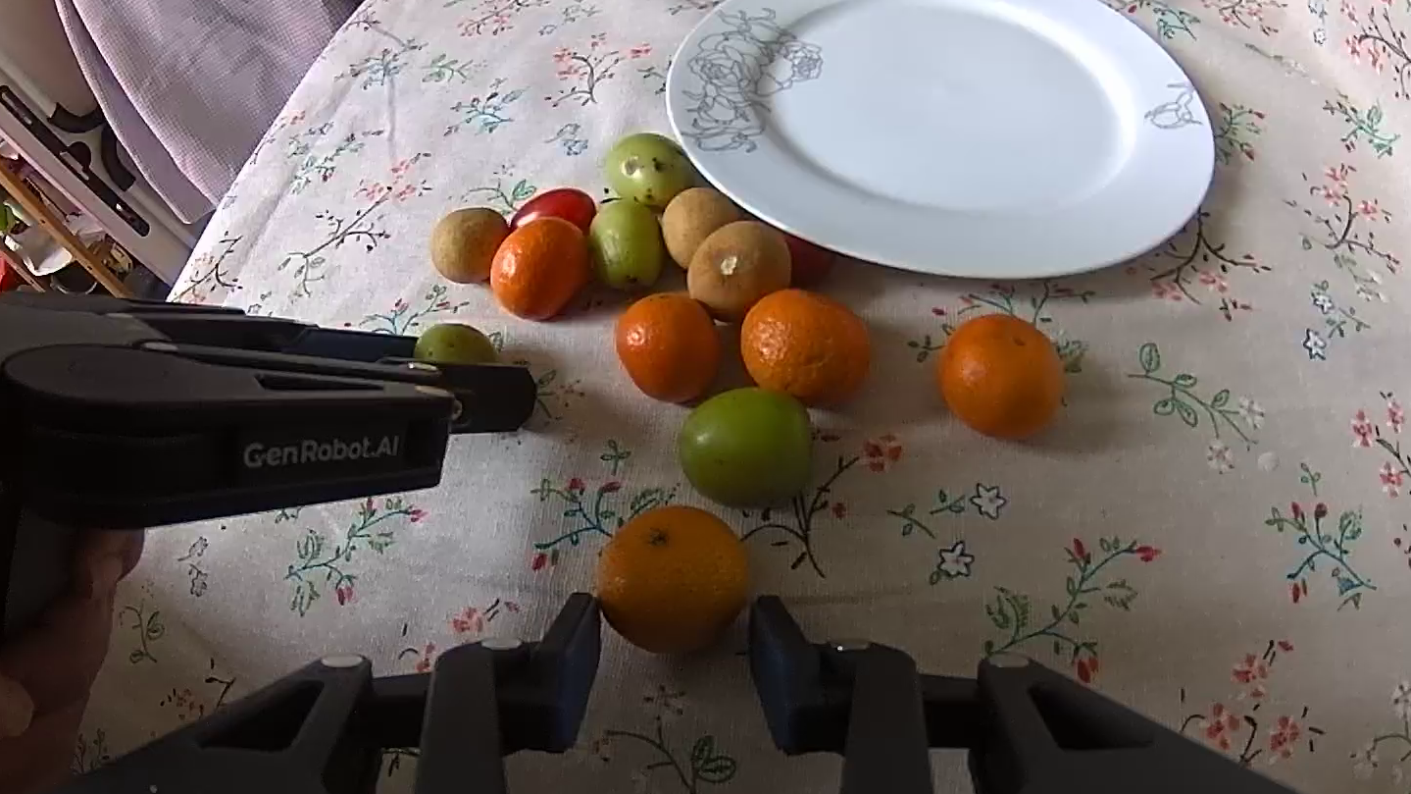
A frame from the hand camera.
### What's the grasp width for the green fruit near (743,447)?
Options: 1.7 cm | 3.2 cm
3.2 cm

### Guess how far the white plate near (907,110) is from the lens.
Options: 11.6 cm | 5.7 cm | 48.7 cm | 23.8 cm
23.8 cm

